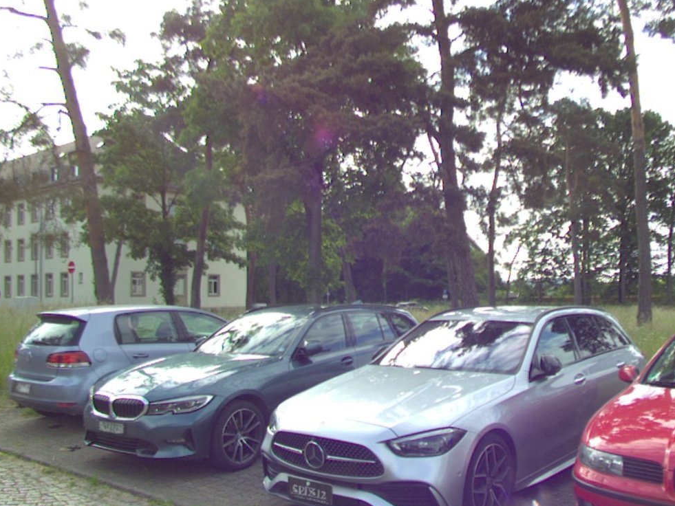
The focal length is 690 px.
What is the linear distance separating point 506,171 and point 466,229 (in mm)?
2369

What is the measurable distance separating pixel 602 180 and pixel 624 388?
48760mm

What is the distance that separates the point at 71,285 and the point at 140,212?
1165 inches

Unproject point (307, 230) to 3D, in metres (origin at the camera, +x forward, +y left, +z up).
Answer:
(28.10, 1.15, 0.86)

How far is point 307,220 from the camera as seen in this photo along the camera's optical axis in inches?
1109

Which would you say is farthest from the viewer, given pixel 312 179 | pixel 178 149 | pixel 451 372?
pixel 178 149

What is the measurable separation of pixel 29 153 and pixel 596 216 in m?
36.7

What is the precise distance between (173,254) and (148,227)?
325cm

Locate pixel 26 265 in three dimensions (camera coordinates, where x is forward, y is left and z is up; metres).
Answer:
(68.46, 29.98, -1.23)

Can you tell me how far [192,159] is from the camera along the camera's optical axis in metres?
33.9

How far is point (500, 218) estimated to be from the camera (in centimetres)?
1583

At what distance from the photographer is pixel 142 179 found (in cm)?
3413

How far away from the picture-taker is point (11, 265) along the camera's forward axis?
70.7 metres

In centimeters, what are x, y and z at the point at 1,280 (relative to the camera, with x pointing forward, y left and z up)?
(7235, 3430, -274)

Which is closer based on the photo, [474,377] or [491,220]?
[474,377]

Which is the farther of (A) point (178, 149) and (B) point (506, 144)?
(A) point (178, 149)

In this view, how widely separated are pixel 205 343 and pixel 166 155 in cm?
2854

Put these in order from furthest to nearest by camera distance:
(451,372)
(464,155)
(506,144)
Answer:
(506,144)
(464,155)
(451,372)

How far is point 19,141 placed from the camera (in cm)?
2779

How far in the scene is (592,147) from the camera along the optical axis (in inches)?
1998

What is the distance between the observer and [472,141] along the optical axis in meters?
13.1

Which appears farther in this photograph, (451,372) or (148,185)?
(148,185)

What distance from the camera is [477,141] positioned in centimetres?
1331
